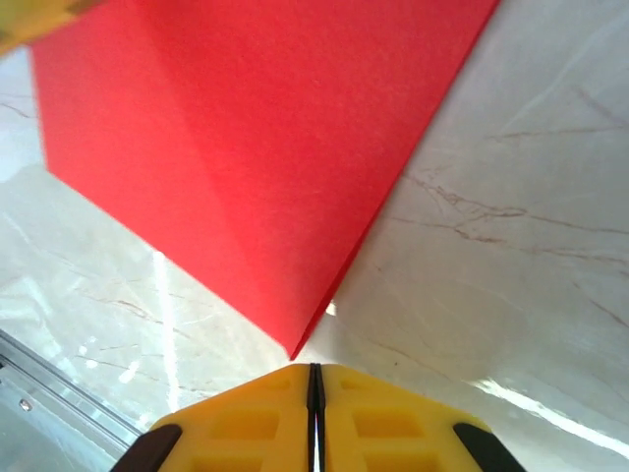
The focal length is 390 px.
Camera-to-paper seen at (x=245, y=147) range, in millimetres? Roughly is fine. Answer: 79 mm
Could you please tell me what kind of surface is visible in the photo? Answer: A pale, glossy, marble-look surface
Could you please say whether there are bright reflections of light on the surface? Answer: Yes, there are.
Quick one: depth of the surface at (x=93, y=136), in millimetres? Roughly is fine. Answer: 100 mm
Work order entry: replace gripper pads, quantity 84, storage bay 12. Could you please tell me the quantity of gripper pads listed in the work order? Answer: The work order lists a quantity of 84 gripper pads.
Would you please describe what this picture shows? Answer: A yellow gripper with dark parts points toward the corner of a flat red sheet, seen against a shiny pale surface with brownish veins.
